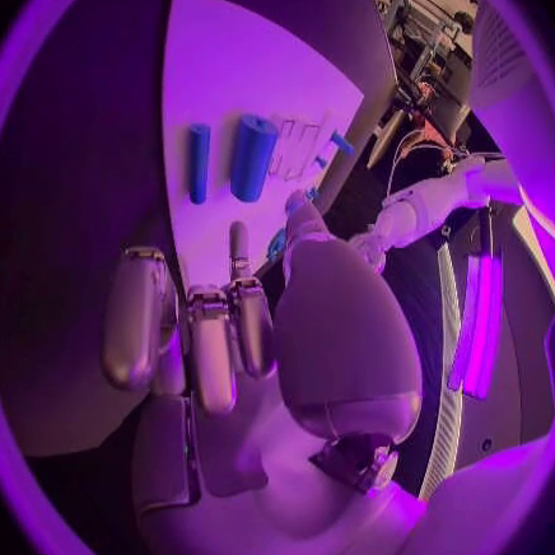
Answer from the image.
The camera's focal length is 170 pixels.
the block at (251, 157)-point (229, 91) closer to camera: point (229, 91)
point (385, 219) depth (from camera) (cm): 33.4
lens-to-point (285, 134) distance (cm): 15.4
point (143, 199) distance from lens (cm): 9.5
